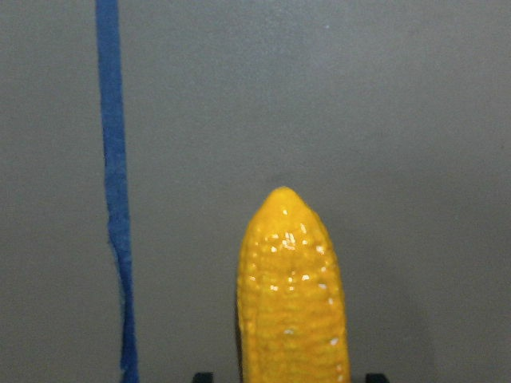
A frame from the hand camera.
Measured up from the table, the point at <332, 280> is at 35mm.
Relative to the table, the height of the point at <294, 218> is 29mm.
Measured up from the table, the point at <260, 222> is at 27mm.
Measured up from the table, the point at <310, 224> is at 30mm.
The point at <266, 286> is 36mm above the table.
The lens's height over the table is 163mm.
